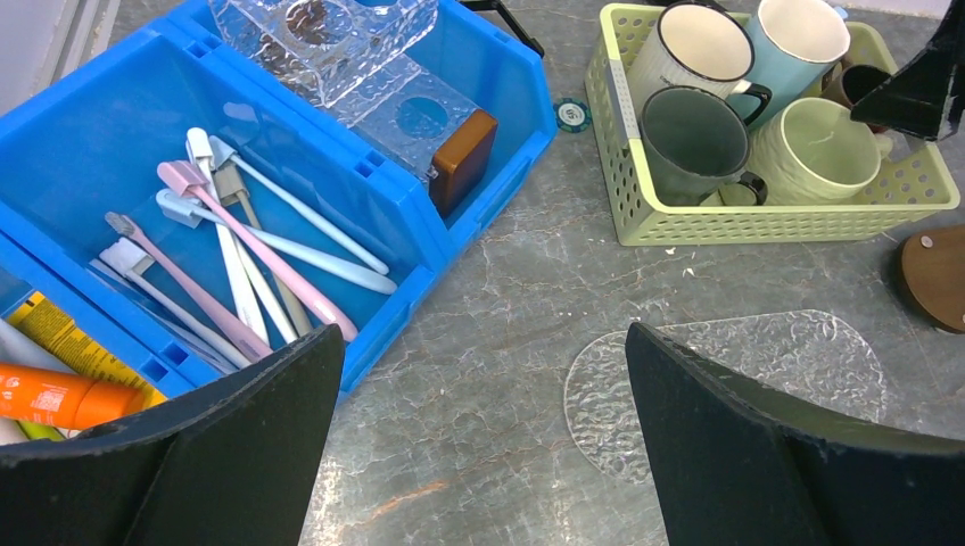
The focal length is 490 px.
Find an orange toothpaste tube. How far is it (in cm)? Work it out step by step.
Location: (58, 398)
Edges: (65, 426), (74, 375)
Span in pixels = √((74 - 65)² + (426 - 375)²) = 52 px
Physical span ≈ 2.8 cm
Distance = focal length × physical span / span in pixels = 490 × 2.8 / 52 = 26.4 cm
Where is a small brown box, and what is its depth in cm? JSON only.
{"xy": [460, 159], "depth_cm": 35.0}
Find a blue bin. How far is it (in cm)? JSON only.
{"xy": [467, 51], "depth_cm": 37.7}
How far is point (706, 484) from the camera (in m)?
0.095
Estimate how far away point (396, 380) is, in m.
0.364
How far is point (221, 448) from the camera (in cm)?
8.0
